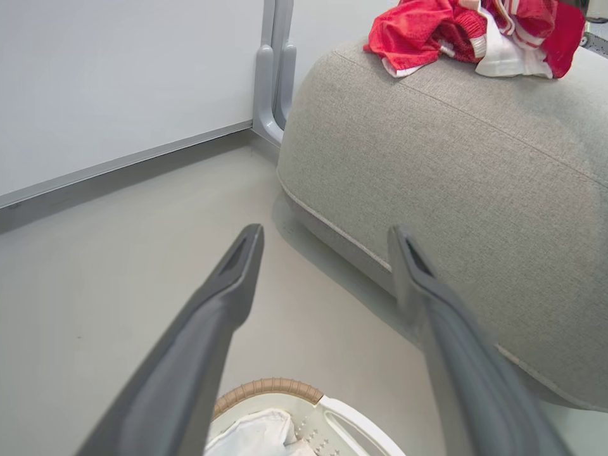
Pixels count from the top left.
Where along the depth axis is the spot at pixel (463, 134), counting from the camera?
302 mm.
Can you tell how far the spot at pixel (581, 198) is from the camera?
263 mm.
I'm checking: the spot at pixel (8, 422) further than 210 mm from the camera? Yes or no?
Yes.
